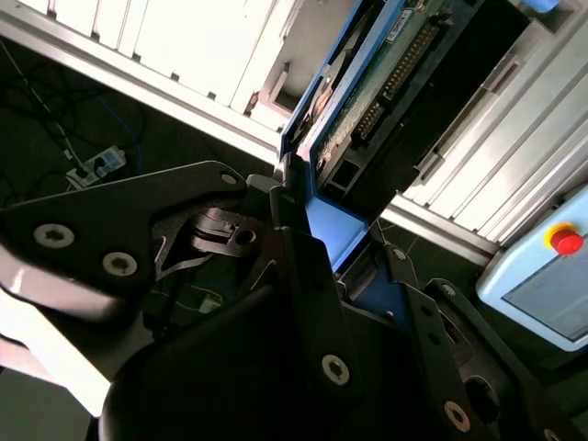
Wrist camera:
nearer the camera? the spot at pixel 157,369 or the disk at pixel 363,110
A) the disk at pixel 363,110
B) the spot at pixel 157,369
B
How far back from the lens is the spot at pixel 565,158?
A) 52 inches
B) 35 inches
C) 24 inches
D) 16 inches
D
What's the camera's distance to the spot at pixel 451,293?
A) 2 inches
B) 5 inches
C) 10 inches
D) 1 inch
B
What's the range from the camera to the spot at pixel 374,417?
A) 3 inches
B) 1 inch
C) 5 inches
A
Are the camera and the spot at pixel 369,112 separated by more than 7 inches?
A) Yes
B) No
B
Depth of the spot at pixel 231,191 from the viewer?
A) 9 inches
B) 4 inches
B
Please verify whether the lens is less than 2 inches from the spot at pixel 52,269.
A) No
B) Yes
A
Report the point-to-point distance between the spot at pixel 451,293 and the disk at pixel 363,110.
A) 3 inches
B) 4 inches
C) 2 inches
A
